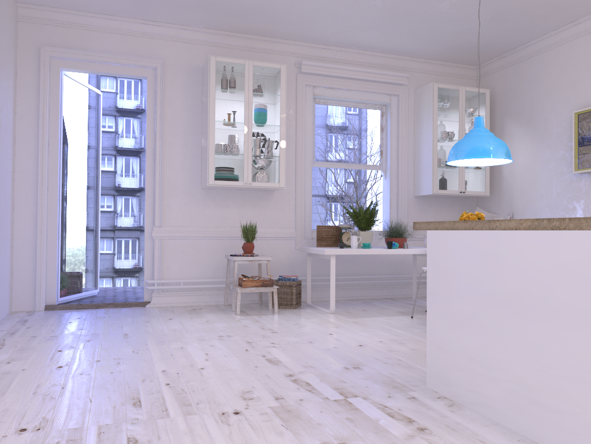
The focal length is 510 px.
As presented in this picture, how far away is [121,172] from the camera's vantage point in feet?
27.5

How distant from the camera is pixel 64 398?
239cm

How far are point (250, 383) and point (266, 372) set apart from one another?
9.1 inches

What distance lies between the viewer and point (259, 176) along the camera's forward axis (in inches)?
208

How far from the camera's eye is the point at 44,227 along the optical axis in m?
4.95

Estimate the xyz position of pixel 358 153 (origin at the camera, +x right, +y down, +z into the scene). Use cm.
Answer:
(77, -84, 626)

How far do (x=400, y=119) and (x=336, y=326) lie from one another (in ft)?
10.2

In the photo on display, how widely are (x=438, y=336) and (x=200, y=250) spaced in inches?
134

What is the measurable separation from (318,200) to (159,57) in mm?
4745

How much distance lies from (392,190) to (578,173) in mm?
2009

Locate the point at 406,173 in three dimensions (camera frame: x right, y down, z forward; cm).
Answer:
(137, -59, 629)

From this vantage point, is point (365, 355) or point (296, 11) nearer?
point (365, 355)

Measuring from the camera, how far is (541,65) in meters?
5.66

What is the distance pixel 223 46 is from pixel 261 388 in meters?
4.12

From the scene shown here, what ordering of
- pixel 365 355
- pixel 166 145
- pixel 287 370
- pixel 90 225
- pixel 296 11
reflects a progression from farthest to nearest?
1. pixel 90 225
2. pixel 166 145
3. pixel 296 11
4. pixel 365 355
5. pixel 287 370

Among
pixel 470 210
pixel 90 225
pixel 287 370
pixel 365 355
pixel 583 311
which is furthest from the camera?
pixel 470 210

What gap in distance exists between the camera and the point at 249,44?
18.6 ft

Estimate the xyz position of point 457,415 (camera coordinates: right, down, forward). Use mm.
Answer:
(698, 832, 2199)

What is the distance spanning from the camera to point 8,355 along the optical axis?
3172 millimetres

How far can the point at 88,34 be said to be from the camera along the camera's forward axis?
513 centimetres

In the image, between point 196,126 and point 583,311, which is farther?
point 196,126

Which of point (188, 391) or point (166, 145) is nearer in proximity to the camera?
point (188, 391)

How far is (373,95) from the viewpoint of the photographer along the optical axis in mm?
6214
